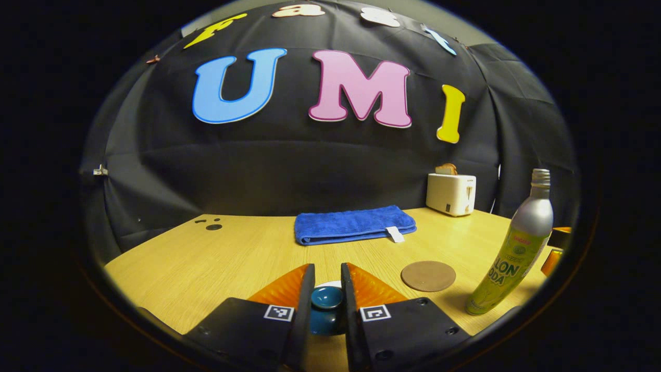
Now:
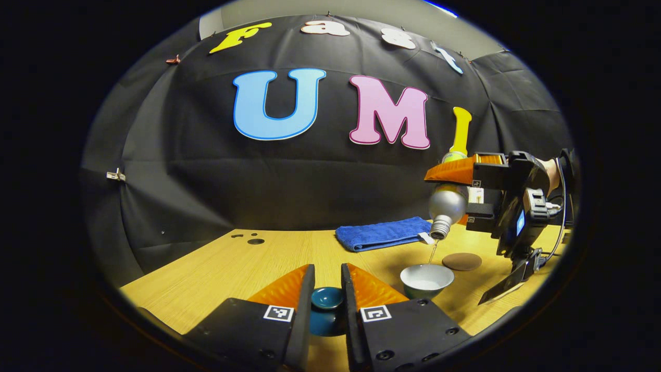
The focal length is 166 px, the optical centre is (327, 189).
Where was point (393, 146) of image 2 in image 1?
[363, 123]
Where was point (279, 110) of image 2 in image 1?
[234, 92]
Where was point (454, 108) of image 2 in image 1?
[444, 86]
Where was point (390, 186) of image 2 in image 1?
[360, 170]
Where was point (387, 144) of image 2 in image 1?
[356, 120]
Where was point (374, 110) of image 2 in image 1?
[340, 84]
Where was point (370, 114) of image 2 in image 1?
[335, 88]
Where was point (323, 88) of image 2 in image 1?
[282, 66]
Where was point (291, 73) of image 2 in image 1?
[250, 55]
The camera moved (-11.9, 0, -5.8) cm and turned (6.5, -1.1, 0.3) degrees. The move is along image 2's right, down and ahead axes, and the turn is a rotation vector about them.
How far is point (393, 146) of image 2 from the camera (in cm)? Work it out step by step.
In image 1: (363, 123)
Lens distortion: too large to triangulate
Estimated depth: about 56.3 cm
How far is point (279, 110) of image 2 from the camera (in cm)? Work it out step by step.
In image 1: (234, 92)
Lens distortion: too large to triangulate
Estimated depth: about 46.6 cm
